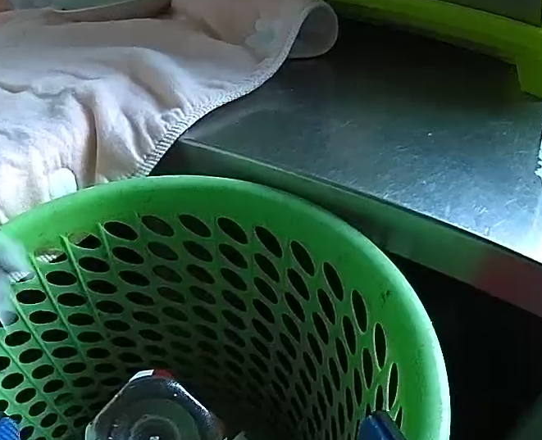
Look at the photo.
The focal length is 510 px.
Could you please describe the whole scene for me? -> A green plastic basket with rows of oval holes stands in front of a shiny metal surface, with a clear, shiny object and some blue items down inside it. A pale, soft-looking cloth with a stitched edge is draped over the metal surface on the left. Part of a yellow-green object shows at the top right.
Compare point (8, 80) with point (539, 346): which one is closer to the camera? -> Point (539, 346)
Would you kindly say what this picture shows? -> It shows a view into a green basket full of holes, beside a metal surface with a pale cloth lying on it.
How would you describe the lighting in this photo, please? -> Rather dim and uneven, with dark shadows
